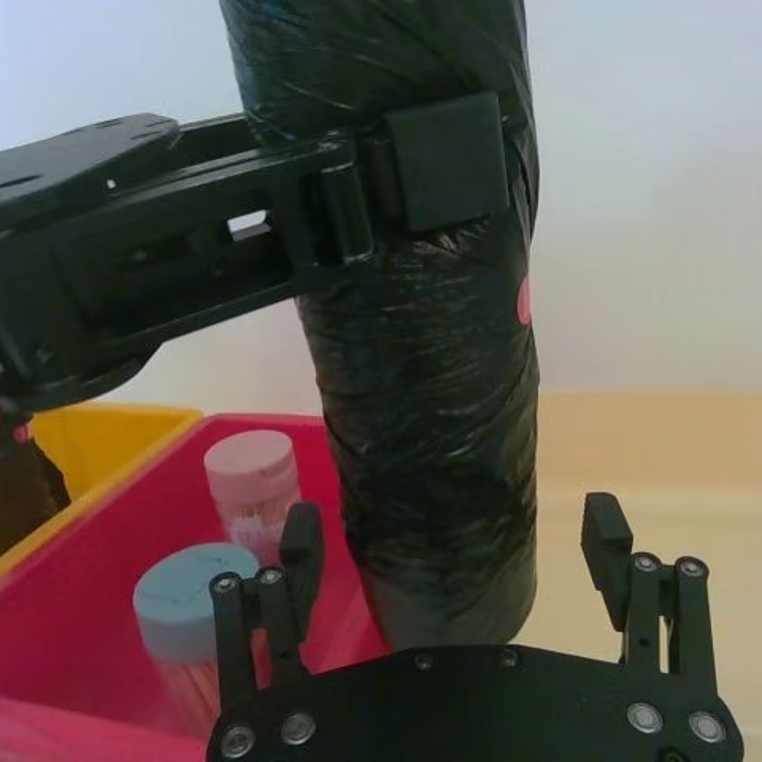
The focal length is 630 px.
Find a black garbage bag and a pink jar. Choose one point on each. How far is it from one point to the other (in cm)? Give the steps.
Black garbage bag: at (423, 342), depth ≈ 11.2 cm
Pink jar: at (251, 467), depth ≈ 34.1 cm
Difference in the image plane ≈ 11.0 cm
Depth difference = 34.1 − 11.2 = 22.9 cm
Straight-line distance = √(difference in the image plane² + depth difference²) = √(11.0² + 22.9²) = 25.4 cm
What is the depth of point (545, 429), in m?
0.426
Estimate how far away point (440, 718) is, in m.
0.087
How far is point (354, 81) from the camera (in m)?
0.092
